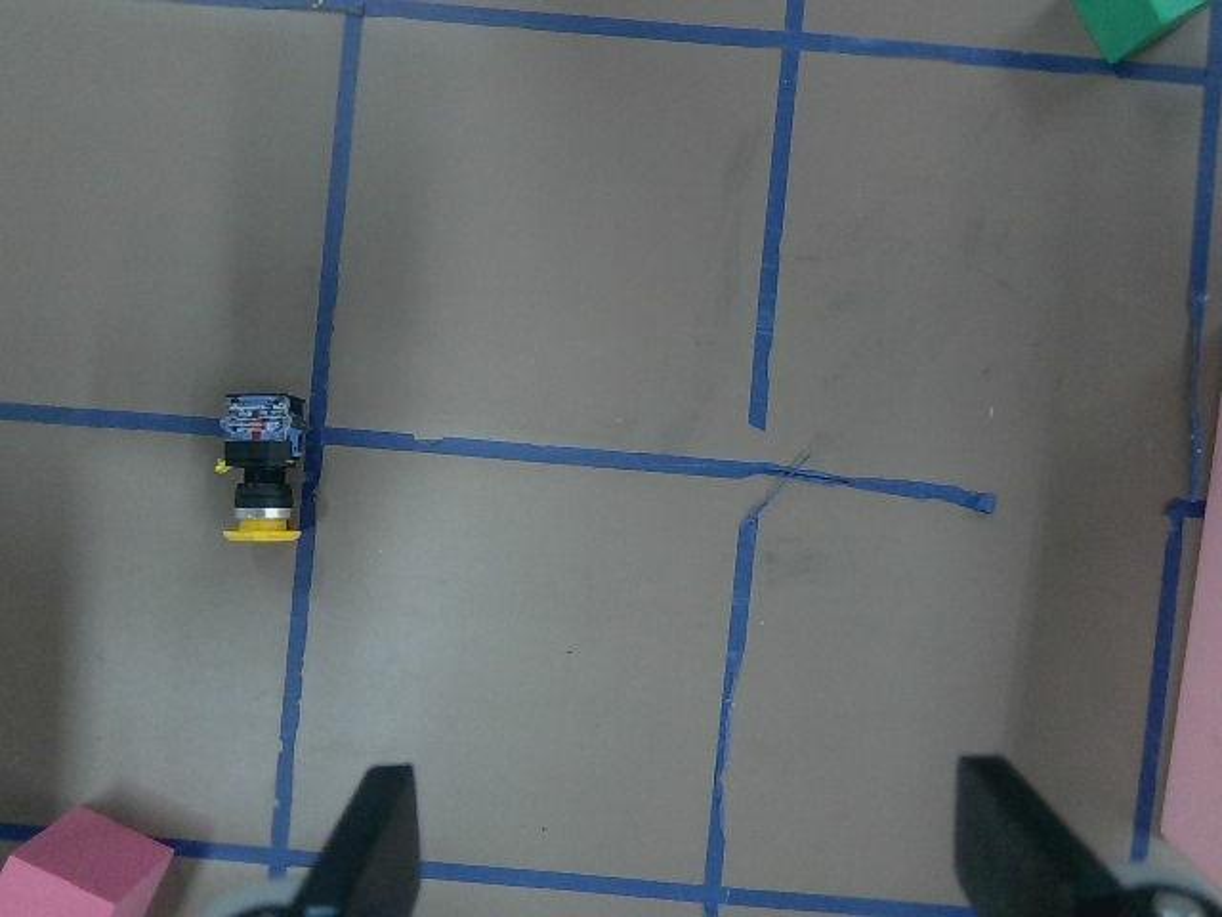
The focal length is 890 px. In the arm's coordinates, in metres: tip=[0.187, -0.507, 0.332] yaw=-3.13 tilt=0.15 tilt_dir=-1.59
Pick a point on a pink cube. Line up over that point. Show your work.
Pink cube: at (86, 868)
Going straight down, the gripper lands at: (640, 594)
Error right in the picture ≈ -0.286 m
Error up in the picture ≈ -0.130 m
Picture right, in the arm's axes = (cos(yaw), sin(yaw)) = (cos(-3.13), sin(-3.13)) = (-1.000, -0.012)
Picture up, in the arm's axes = (-sin(yaw), cos(yaw)) = (0.012, -1.000)
Move = error right × picture right + error up × picture up = -0.286 × (-1.000, -0.012) + (-0.130) × (0.012, -1.000) = (0.284, 0.133) m
Goal = tip + move = (0.187, -0.507) + (0.284, 0.133) = (0.471, -0.374) m
Distance to move = √(0.284² + 0.133²) = 0.314 m
Lined up already (within 0.02 m)? 0.314 ≥ 0.02, so no
